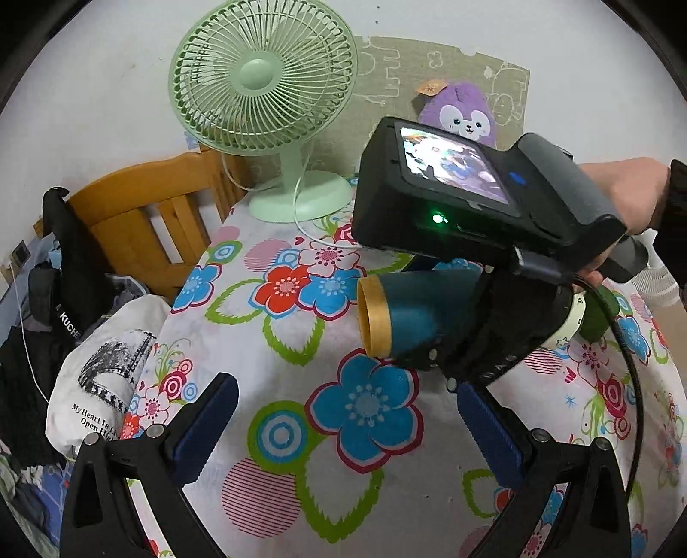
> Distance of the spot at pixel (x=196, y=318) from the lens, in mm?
Looking through the camera, the spot at pixel (x=196, y=318) is about 247 millimetres away.
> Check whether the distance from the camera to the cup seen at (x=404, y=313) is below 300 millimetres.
yes
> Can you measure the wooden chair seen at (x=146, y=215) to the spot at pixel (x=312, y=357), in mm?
A string stretched from the wooden chair seen at (x=146, y=215) to the spot at pixel (x=312, y=357) would measure 617 millimetres.
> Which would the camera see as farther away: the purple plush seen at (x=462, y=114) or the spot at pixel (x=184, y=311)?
For the purple plush seen at (x=462, y=114) versus the spot at pixel (x=184, y=311), the deeper object is the purple plush seen at (x=462, y=114).
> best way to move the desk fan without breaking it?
Switch it off and lift it by the stand or base, keeping clear of the grille and the cord.
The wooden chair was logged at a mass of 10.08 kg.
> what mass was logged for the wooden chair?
10.08 kg
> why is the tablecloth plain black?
It isn't plain black; it's white with a colorful floral print.
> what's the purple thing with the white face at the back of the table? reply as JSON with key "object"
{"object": "plush toy"}
